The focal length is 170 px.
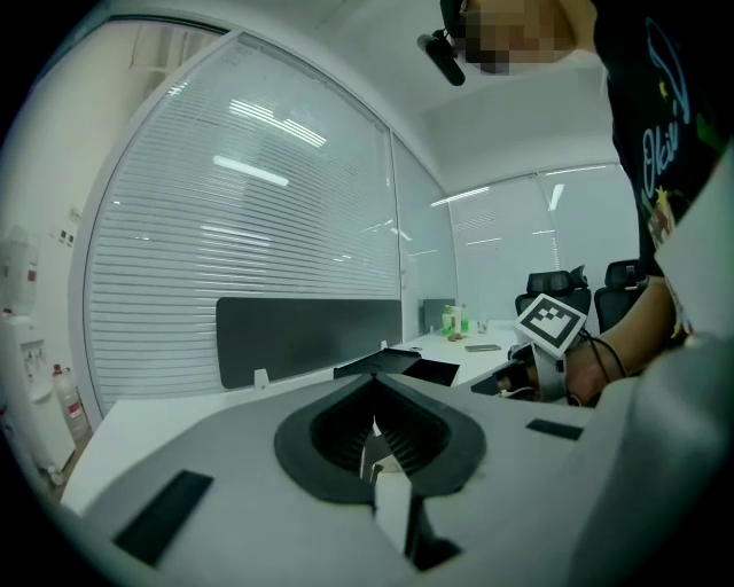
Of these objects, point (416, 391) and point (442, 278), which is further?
point (442, 278)

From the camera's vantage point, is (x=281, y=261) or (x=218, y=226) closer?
(x=218, y=226)

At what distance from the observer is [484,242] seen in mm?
1787

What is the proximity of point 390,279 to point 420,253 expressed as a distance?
45.3 cm

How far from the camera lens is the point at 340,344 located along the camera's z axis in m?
0.61

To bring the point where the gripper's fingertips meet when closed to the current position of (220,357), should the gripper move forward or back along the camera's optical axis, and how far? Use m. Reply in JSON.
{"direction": "forward", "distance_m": 0.222}

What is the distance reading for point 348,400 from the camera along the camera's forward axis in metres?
0.08

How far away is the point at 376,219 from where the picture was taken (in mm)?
890

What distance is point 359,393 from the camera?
0.299 ft

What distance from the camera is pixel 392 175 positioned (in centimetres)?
106.6

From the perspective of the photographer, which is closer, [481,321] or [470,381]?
[470,381]

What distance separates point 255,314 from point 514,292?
2196 mm

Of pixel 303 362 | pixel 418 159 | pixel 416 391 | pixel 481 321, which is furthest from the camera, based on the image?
pixel 418 159

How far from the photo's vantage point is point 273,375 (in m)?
0.43

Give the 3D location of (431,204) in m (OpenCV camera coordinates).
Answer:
(0.609, -0.846, 1.560)

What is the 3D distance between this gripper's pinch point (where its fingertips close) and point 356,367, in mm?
357

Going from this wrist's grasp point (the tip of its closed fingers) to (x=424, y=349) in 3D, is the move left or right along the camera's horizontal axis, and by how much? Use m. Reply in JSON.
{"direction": "right", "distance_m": 0.266}

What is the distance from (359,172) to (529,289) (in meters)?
1.32

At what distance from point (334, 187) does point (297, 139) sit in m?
0.26

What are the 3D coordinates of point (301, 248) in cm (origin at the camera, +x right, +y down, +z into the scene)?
(-23.8, -14.4, 56.4)

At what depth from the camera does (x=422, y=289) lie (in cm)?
121.6

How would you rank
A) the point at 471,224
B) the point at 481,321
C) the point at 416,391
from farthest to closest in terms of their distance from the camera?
the point at 471,224 → the point at 481,321 → the point at 416,391

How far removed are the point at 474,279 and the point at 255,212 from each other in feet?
6.95

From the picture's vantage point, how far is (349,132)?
77.7 centimetres

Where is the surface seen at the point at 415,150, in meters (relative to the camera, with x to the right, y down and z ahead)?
(0.440, -1.352, 1.383)

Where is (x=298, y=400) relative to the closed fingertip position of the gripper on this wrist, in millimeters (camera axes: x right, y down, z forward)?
(-43, 1, -37)

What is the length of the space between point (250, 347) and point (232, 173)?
1.702ft
